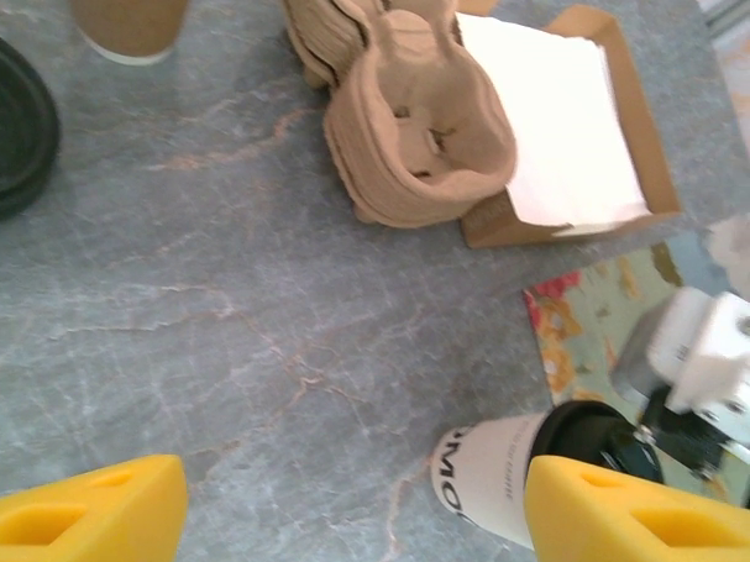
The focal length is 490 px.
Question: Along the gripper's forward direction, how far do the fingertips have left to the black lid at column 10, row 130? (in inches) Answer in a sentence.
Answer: Measured along the approach axis, the fingertips are short of the black lid at column 10, row 130 by 7.2 in.

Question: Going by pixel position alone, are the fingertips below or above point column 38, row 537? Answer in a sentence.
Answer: The fingertips appear above point column 38, row 537 in the 2D image.

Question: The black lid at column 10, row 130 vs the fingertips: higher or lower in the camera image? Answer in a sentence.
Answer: In the camera image, the black lid at column 10, row 130 appears higher than the fingertips.

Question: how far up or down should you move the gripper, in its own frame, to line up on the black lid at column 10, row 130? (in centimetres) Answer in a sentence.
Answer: In the tool frame, the vertical correction needed to align with the black lid at column 10, row 130 is 4.2 cm up.

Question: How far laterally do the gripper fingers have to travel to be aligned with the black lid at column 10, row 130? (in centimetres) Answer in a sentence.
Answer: In the left-right direction, the black lid at column 10, row 130 is displaced from the claw by 17.4 cm to the left.

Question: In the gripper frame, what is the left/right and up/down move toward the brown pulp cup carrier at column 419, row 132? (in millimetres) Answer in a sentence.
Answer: The in-plane displacement from the gripper axis to the brown pulp cup carrier at column 419, row 132 amounts to 43 mm to the right and 29 mm up.

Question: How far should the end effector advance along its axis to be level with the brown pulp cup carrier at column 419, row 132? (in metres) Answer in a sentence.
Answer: The brown pulp cup carrier at column 419, row 132 lies ahead of the gripper tips, along the gripper axis, by 0.283 m.

